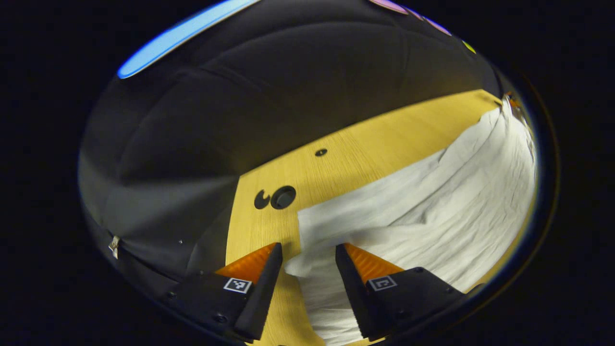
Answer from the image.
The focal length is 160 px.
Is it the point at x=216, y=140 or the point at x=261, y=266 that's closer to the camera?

point at x=261, y=266

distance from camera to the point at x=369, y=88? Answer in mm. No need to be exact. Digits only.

212

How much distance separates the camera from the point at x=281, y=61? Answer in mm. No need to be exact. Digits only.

144

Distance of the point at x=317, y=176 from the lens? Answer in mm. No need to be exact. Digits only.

277

